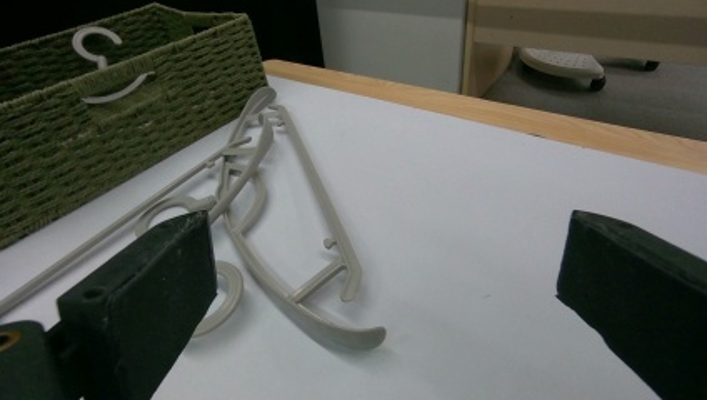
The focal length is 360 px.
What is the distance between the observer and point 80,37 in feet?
1.768

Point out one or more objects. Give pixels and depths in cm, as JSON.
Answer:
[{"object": "green woven basket", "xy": [74, 125], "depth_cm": 37.0}]

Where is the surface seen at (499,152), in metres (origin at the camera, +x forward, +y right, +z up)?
(0.383, 0.155, 0.050)

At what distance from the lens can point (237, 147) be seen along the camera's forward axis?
0.442 m

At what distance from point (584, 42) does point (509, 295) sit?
1.286m

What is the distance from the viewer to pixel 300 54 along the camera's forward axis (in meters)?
1.568

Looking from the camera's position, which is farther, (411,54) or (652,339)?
(411,54)

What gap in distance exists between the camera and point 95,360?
5.8 centimetres

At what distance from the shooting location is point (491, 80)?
1.715 meters

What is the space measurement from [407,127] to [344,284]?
23.3 centimetres

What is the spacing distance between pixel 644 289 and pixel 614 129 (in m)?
0.441

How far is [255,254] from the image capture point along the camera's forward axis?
317 mm

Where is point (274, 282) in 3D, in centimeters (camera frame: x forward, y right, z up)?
(28.2, -6.1, -6.4)

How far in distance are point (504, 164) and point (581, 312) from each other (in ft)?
1.008

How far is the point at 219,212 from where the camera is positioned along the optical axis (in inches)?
13.52

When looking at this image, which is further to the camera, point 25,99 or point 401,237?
point 25,99

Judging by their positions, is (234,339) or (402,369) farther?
(234,339)

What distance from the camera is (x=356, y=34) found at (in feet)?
5.403
